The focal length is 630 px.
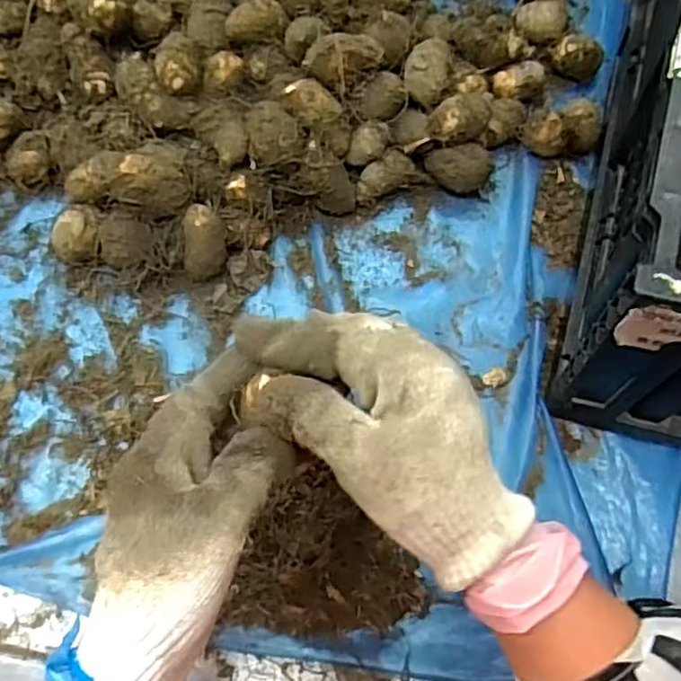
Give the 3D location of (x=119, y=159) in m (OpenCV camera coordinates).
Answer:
(-0.158, -0.129, 0.450)

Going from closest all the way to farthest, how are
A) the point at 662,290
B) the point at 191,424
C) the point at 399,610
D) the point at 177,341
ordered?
the point at 662,290 → the point at 191,424 → the point at 399,610 → the point at 177,341

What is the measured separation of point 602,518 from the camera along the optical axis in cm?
44.9

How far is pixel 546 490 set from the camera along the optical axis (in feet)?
1.475

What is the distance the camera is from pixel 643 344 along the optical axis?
306 millimetres

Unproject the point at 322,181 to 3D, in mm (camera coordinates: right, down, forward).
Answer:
(-13, -121, 481)

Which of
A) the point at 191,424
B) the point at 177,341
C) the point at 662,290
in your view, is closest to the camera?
the point at 662,290

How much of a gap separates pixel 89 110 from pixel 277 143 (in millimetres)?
160

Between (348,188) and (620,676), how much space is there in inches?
14.56

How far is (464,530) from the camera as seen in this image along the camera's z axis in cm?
27.5

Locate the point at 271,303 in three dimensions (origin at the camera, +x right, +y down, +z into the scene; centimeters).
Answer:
(-5.4, -2.9, 49.8)

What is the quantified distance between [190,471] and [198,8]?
15.09 inches

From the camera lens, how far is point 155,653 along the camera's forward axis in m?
0.263

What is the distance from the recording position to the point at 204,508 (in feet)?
0.910

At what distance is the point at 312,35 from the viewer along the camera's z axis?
472 millimetres

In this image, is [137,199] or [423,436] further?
[137,199]

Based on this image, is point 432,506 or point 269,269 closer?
point 432,506

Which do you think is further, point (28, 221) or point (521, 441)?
point (28, 221)

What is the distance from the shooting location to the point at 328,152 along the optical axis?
482 millimetres

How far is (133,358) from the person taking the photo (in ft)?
1.573

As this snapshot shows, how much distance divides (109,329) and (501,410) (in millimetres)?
306

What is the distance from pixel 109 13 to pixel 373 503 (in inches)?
16.41

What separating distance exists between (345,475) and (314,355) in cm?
5.6
